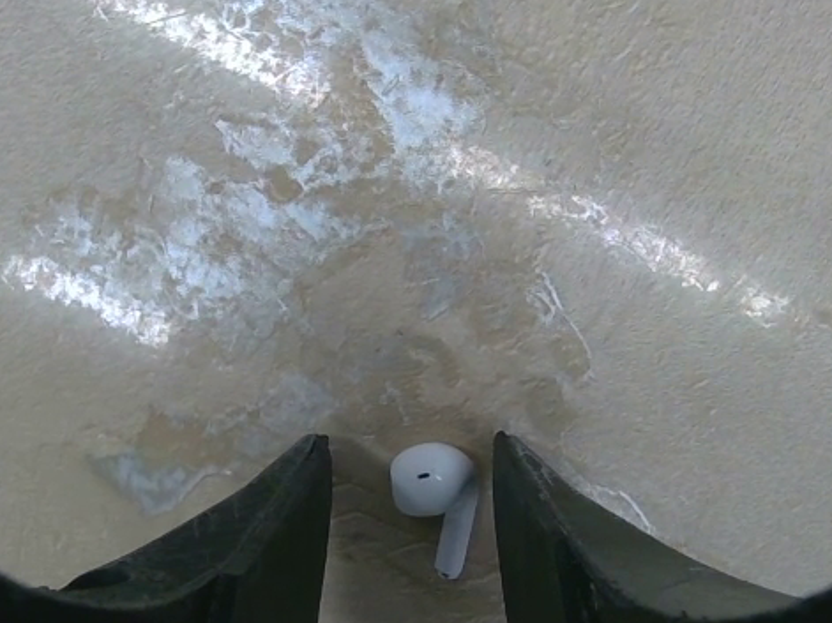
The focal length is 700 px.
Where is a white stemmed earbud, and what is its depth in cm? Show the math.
Position in the image: (431, 475)
Endpoints: (400, 510), (476, 510)
Apparent size = 476 − 400 = 76 px
Real size ≈ 1.7 cm
Distance = focal length × real size / apparent size = 700 × 1.7 / 76 = 15.7 cm
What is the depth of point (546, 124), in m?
0.140
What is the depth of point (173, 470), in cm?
15.7
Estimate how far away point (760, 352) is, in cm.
14.5
